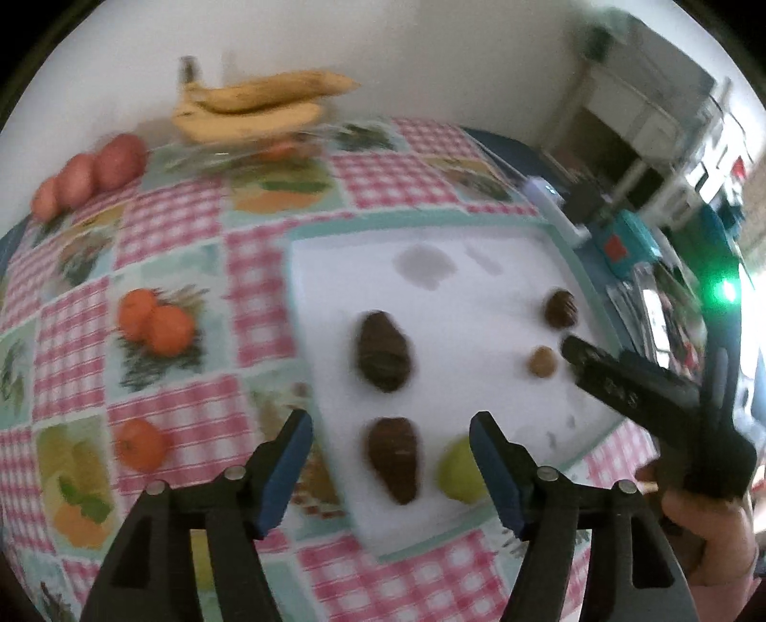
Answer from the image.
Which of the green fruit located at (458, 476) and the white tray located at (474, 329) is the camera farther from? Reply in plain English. Between the green fruit located at (458, 476) and the white tray located at (474, 329), the object deeper in the scene is the white tray.
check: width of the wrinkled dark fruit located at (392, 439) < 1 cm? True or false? false
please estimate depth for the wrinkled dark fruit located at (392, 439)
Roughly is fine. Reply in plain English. Looking through the camera, the wrinkled dark fruit located at (392, 439) is about 16 cm away.
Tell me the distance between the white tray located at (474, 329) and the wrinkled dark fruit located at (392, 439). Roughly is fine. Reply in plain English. Straight-line distance, the white tray located at (474, 329) to the wrinkled dark fruit located at (392, 439): 12 cm.
